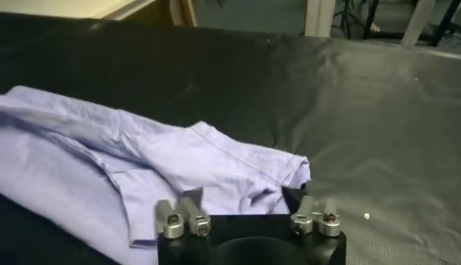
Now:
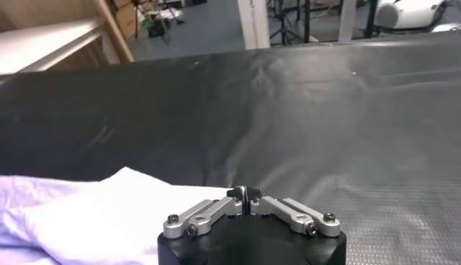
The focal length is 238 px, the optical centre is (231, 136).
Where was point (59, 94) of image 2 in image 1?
[146, 47]
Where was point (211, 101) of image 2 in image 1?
[281, 79]
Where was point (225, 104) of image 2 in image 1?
[293, 84]
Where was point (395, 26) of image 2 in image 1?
out of view
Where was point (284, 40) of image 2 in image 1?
[343, 24]
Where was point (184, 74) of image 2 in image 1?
[257, 49]
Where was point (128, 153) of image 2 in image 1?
[211, 108]
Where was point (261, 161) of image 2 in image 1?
[320, 137]
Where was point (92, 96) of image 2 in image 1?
[175, 54]
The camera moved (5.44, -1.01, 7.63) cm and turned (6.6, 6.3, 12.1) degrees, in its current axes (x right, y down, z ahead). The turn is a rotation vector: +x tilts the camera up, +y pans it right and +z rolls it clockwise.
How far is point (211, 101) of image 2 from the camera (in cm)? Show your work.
Match in image 1: (281, 79)
Lens distortion: small
Without the rotation = (281, 79) rotated by (-6.6, -6.3, -12.1) degrees = (244, 102)
Parallax in x = 244 − 211 = 33 px
Pixels from centre = 244 − 231 = 13 px
Depth = (focal length × move right − pixels from centre × move ahead) / parallax = (238 × 5.44 − 13 × 7.63) / 33 = (1294.72 − 99.19) / 33 = 1195.53 / 33 = 36.2 cm
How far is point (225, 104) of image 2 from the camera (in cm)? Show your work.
Match in image 1: (293, 84)
Lens distortion: small
Without the rotation = (293, 84) rotated by (-6.6, -6.3, -12.1) degrees = (256, 104)
Parallax in x = 256 − 225 = 31 px
Pixels from centre = 256 − 231 = 25 px
Depth = (focal length × move right − pixels from centre × move ahead) / parallax = (238 × 5.44 − 25 × 7.63) / 31 = (1294.72 − 190.75) / 31 = 1103.97 / 31 = 35.6 cm
